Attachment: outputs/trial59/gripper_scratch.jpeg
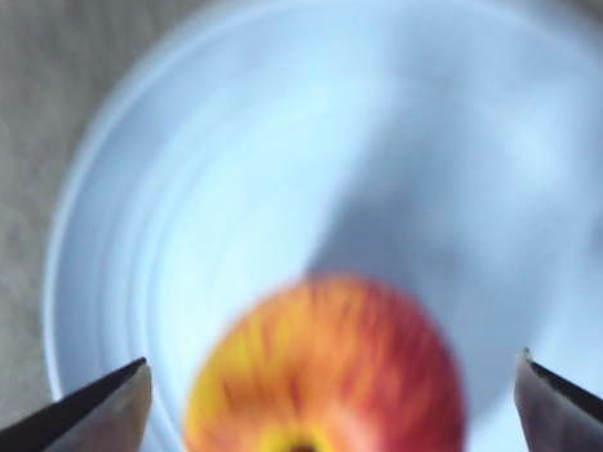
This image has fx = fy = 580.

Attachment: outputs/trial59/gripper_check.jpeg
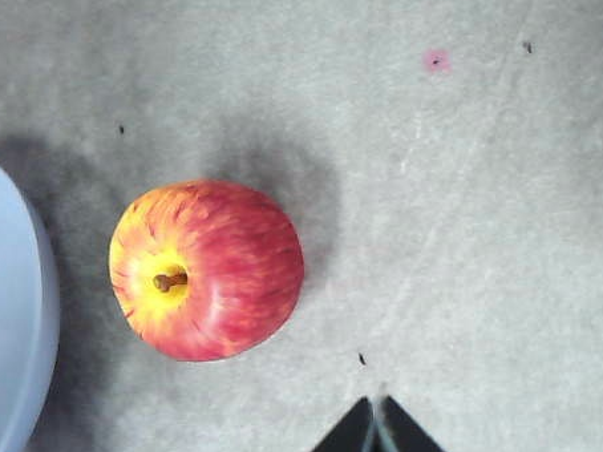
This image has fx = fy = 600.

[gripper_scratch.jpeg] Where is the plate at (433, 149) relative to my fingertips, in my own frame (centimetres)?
2.9 centimeters to the right, 4.0 centimeters up, 6.4 centimeters forward

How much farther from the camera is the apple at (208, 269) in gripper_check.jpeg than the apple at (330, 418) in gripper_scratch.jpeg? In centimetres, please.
9.4 centimeters

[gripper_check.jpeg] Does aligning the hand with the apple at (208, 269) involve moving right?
no

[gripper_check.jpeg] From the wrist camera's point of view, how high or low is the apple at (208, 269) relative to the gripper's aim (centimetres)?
0.1 centimeters up

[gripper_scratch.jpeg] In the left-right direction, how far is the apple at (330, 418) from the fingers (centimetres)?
0.2 centimeters to the left

